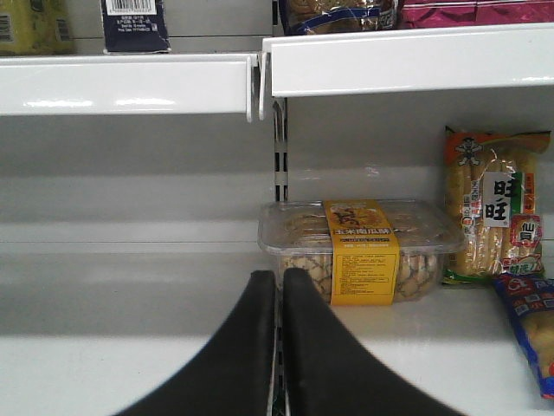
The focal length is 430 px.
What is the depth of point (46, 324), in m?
0.506
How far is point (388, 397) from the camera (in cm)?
6.2
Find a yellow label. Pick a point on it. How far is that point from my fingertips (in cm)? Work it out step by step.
Where the fingertips would meet: pixel (277, 299), depth ≈ 12.0 cm
Yellow label: pixel (359, 251), depth ≈ 47.4 cm
Ahead = object depth - fingertip depth = 47.4 - 12.0 = 35.4 cm
Right of the fingertips ≈ 9.1 cm
Down from the fingertips ≈ 3.5 cm
Distance = sqrt(ahead^2 + right^2 + down^2) = sqrt(35.4^2 + 9.1^2 + 3.5^2) = 36.7 cm
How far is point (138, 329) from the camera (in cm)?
49.3
